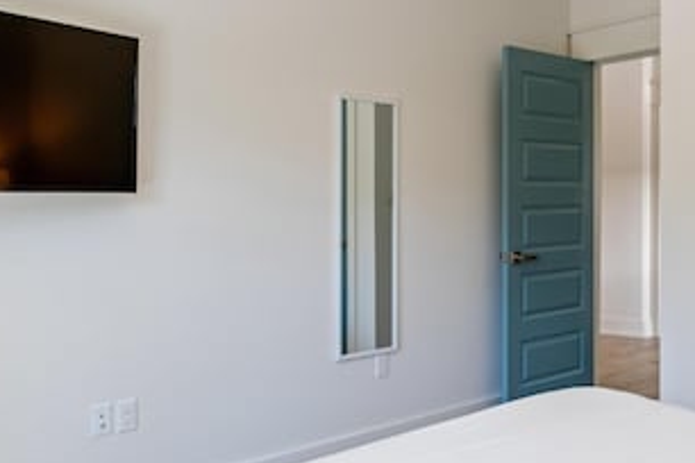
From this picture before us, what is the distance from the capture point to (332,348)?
3.06 metres

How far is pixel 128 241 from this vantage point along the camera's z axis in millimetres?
2486

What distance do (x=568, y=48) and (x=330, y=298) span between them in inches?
86.1

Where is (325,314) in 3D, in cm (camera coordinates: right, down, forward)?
(-10, 37, 304)

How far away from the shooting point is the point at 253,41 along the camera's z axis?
2752mm

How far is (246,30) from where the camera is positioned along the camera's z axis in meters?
2.73

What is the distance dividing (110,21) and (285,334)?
56.7 inches

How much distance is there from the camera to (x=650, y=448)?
1552 mm

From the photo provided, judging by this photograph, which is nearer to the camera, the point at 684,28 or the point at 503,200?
the point at 684,28

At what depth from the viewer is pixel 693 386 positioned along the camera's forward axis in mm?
2714

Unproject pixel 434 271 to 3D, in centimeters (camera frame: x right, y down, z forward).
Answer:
(45, 20, 343)

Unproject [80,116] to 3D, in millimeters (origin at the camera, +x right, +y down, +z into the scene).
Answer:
(-893, -388, 2232)

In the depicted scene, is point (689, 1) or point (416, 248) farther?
point (416, 248)

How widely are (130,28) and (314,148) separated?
915mm

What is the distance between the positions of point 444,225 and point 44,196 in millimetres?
1921

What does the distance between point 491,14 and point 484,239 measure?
4.03ft

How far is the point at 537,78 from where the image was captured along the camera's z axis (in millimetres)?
3604

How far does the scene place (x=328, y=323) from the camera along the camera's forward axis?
9.99 ft

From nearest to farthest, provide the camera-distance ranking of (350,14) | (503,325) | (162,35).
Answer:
(162,35), (350,14), (503,325)

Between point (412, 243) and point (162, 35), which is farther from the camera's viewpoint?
point (412, 243)

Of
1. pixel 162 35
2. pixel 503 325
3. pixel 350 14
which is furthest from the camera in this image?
pixel 503 325

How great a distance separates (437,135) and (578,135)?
39.1 inches

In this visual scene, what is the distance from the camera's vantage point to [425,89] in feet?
10.9
